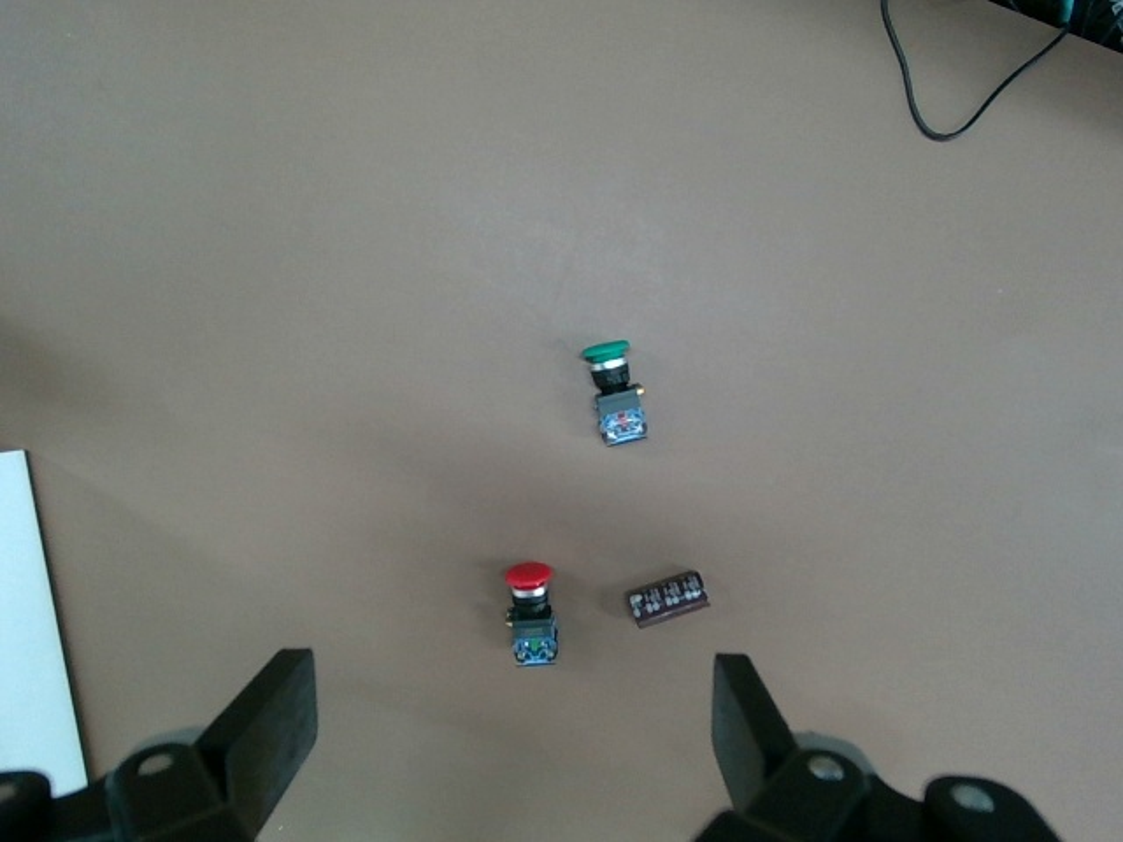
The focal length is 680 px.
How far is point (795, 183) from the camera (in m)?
0.535
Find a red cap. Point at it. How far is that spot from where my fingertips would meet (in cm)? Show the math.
Where the fingertips would meet: at (521, 670), depth ≈ 16.4 cm
Red cap: at (532, 574), depth ≈ 54.7 cm
Ahead = object depth − fingertip depth = 54.7 − 16.4 = 38.3 cm
Right of the fingertips ≈ -1.6 cm
Down from the fingertips ≈ 6.2 cm
Total distance = √(ahead² + right² + down²) = √(38.3² + (-1.6)² + 6.2²) = 38.8 cm
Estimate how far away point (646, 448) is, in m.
0.558
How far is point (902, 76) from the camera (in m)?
0.525
